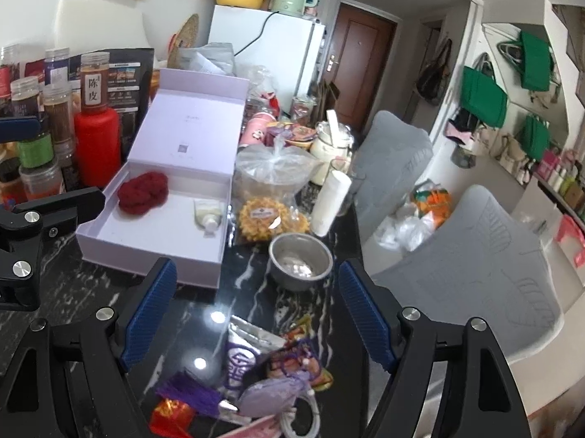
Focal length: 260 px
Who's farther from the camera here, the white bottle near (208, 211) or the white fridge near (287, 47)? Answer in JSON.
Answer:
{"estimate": "white fridge"}
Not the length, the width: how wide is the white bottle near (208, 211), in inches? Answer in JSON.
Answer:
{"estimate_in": 1.9}
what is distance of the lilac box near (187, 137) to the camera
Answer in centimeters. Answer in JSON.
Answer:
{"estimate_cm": 52.3}
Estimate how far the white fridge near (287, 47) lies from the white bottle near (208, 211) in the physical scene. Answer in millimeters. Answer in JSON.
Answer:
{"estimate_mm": 881}
